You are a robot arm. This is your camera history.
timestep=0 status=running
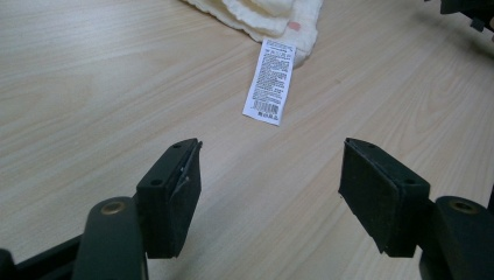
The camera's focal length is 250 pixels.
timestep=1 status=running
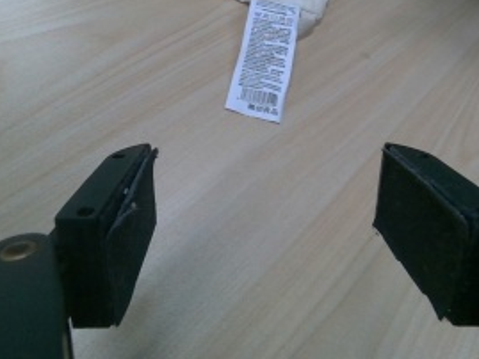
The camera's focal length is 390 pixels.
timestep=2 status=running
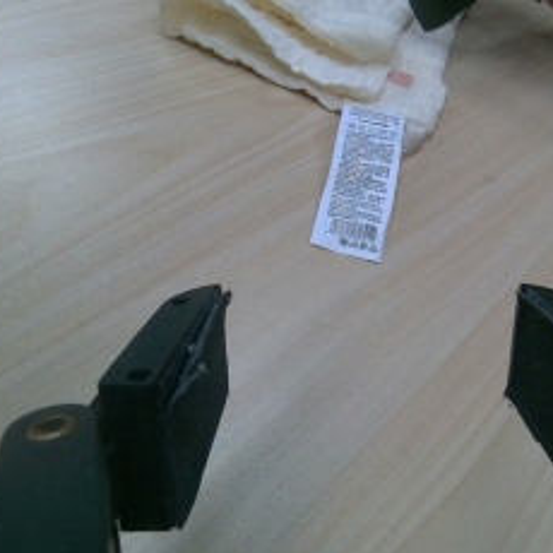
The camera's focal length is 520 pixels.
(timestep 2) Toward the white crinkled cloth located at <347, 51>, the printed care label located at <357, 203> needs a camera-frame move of 0 centimeters to the left, 9 centimeters up and 6 centimeters forward.
